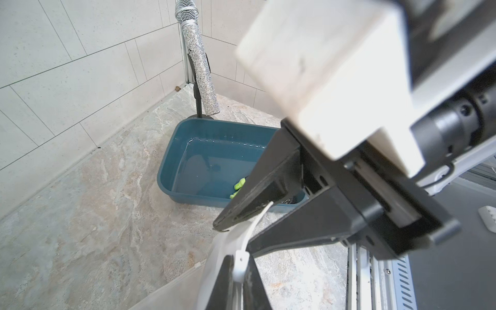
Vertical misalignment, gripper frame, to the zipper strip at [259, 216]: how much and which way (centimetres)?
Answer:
Up: 0.7 centimeters
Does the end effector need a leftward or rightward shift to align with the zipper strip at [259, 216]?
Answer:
Right
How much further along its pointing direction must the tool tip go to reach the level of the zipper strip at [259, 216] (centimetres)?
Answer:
Around 2.4 centimeters
